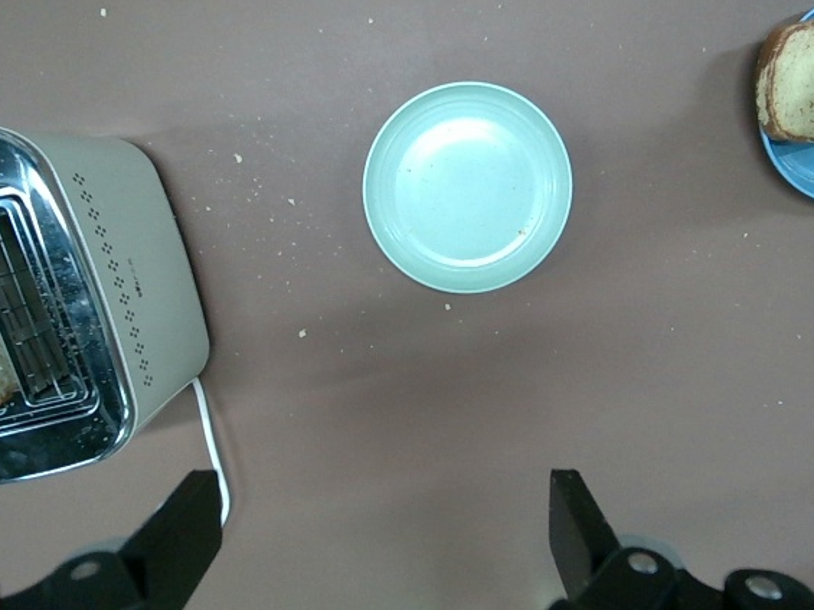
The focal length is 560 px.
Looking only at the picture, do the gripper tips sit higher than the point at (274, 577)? Yes
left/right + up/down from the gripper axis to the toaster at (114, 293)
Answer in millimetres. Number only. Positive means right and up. [-214, 24]
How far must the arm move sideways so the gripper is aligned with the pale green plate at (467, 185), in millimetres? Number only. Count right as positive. 54
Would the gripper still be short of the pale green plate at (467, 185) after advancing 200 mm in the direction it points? Yes
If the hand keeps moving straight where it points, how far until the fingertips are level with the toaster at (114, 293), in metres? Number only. 0.242
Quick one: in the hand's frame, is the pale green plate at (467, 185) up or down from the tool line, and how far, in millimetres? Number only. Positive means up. 111
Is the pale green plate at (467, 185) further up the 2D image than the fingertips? Yes
